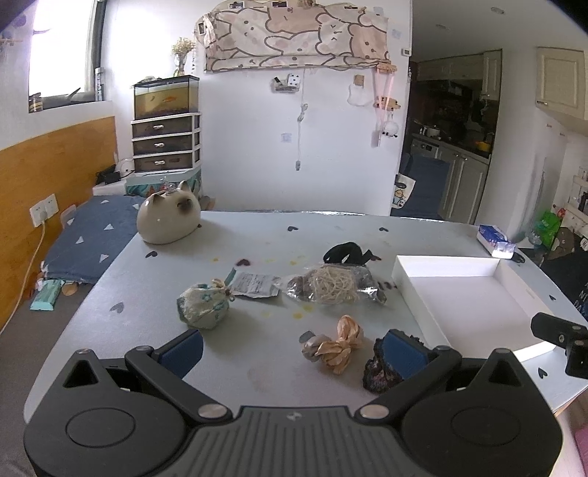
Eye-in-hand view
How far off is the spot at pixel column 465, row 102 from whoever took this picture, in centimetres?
Approximately 238.4 centimetres.
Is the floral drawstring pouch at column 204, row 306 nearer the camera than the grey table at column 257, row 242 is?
Yes
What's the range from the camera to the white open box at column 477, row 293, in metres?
Close to 0.500 metres.
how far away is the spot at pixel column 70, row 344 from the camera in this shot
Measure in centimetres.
About 32.8 centimetres.
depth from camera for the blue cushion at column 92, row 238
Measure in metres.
Roughly 0.808 metres.
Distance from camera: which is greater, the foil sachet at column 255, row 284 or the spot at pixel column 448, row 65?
The farther one is the spot at pixel column 448, row 65.
